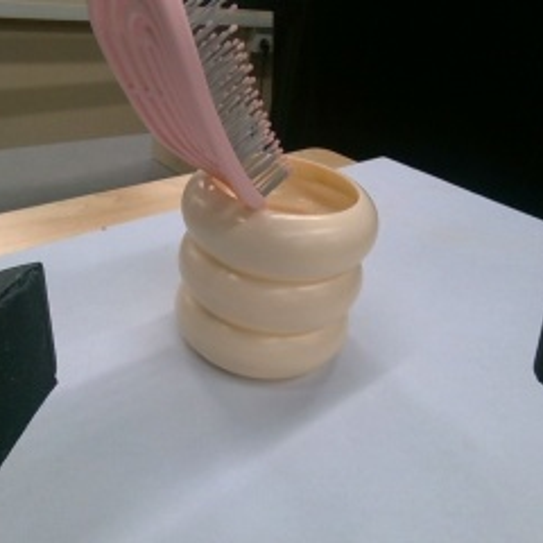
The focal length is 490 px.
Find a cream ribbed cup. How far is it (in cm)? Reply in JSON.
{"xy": [270, 261], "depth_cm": 22.2}
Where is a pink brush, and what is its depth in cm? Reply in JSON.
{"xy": [177, 57], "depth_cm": 15.8}
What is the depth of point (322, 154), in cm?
66.2
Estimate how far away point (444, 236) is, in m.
0.450
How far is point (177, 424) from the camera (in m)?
0.238
